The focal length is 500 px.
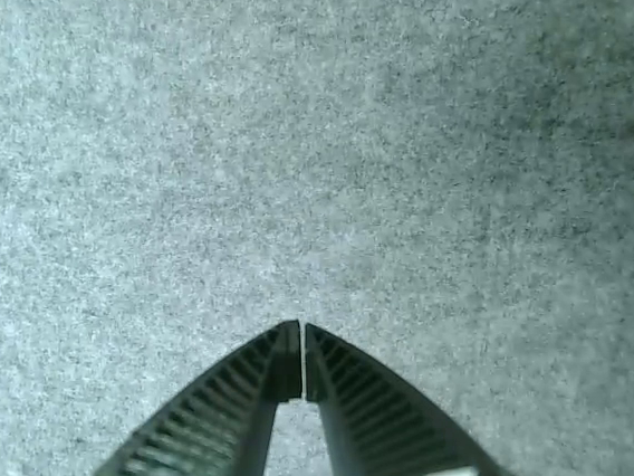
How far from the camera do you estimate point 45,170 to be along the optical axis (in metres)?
0.29

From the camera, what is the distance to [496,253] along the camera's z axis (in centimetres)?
24.6

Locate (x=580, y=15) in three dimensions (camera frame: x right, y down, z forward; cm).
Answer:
(11.8, -10.0, 22.7)

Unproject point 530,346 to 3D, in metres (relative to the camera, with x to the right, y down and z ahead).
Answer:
(0.105, 0.054, 0.246)

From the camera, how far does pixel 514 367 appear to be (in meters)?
0.25

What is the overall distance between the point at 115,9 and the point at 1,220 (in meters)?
0.14

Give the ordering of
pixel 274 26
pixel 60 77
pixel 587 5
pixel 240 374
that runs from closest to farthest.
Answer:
pixel 240 374 → pixel 587 5 → pixel 274 26 → pixel 60 77

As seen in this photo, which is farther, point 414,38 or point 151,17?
point 151,17

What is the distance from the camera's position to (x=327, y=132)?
0.26 meters

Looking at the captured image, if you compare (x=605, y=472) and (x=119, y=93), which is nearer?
(x=605, y=472)

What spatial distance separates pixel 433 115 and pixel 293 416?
0.578 feet

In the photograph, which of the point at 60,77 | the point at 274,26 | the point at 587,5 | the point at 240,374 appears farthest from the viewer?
the point at 60,77

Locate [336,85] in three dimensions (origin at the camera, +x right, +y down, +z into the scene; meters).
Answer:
(0.010, -0.076, 0.253)

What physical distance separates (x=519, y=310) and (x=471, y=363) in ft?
0.12

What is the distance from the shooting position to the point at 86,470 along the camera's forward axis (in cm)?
31.1

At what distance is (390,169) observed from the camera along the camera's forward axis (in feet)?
0.83

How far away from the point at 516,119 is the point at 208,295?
183 millimetres

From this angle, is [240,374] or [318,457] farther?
[318,457]

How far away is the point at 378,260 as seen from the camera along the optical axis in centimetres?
25.8

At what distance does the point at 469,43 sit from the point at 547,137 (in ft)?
0.19

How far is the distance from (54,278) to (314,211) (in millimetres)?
163

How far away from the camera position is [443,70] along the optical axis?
0.794ft

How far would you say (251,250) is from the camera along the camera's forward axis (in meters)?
0.27
